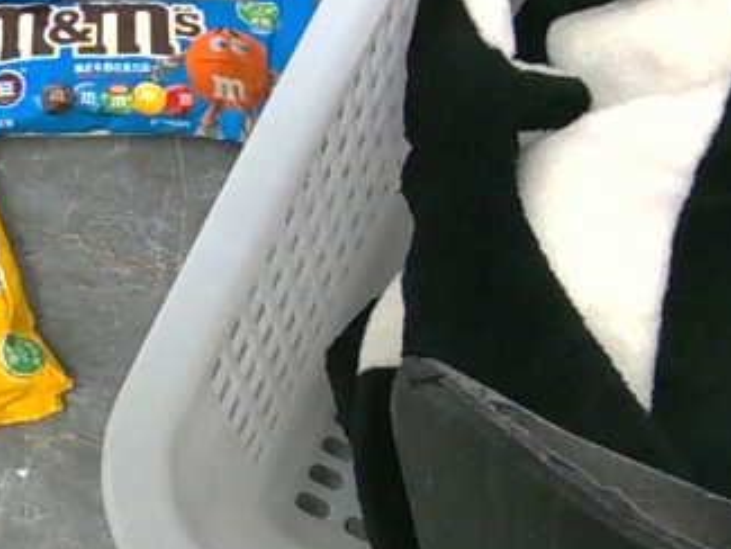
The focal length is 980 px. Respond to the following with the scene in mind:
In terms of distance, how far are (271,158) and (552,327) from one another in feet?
0.231

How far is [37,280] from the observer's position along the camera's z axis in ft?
1.012

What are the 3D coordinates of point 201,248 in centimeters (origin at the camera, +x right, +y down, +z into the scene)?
(-3.6, -0.6, 21.3)

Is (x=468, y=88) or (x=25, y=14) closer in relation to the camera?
(x=468, y=88)

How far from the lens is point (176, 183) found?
12.96 inches

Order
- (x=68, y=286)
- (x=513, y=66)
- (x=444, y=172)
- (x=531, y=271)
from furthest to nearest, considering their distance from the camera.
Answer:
(x=68, y=286)
(x=513, y=66)
(x=444, y=172)
(x=531, y=271)

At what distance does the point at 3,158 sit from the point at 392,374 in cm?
15.8

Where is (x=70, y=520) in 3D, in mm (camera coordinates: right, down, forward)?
(-89, 76, 285)

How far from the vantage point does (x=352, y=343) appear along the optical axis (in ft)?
0.947

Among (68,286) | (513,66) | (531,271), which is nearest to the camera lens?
(531,271)

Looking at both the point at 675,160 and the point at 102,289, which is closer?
the point at 675,160

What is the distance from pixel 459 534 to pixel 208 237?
4.15 inches

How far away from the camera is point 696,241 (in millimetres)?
234

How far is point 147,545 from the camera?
18.9cm

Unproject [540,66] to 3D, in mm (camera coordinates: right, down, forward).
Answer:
(47, -59, 292)

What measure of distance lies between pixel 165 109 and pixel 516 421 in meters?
0.223

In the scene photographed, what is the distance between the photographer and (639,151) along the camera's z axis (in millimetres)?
256

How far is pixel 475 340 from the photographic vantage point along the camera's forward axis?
224 mm

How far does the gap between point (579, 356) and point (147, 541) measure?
98mm

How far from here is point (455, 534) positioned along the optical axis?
0.129 m

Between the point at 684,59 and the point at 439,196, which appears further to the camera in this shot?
the point at 684,59

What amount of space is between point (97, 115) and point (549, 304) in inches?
6.46

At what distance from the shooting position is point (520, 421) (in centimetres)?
12.0
